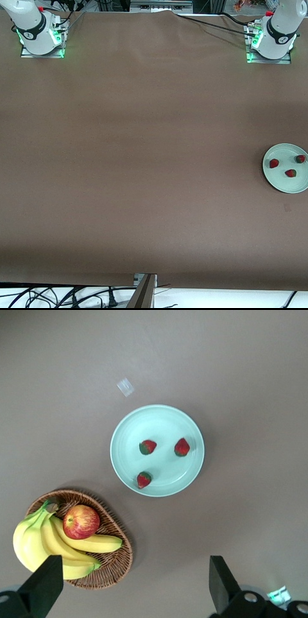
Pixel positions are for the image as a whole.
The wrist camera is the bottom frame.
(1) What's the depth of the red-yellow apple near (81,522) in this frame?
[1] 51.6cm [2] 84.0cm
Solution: [1] 51.6cm
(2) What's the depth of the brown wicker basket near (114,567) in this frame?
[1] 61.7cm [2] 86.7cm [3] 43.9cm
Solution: [1] 61.7cm
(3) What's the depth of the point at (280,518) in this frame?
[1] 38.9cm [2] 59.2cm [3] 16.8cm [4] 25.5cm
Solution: [2] 59.2cm
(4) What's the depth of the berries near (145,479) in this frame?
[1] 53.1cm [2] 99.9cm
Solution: [1] 53.1cm
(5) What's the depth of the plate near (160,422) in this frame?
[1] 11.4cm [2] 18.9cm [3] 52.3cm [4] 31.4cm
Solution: [3] 52.3cm
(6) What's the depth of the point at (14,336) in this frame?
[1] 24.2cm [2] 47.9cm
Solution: [2] 47.9cm
